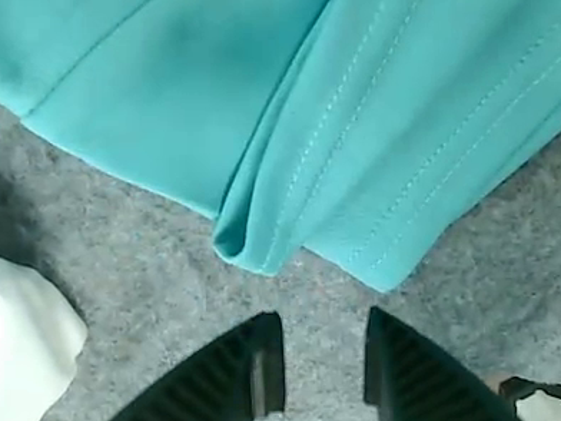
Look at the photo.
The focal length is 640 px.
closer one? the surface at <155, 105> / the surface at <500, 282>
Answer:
the surface at <155, 105>
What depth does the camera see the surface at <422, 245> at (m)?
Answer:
0.180 metres
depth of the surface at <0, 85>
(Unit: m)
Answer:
0.142 metres
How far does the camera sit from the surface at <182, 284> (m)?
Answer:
0.192 metres
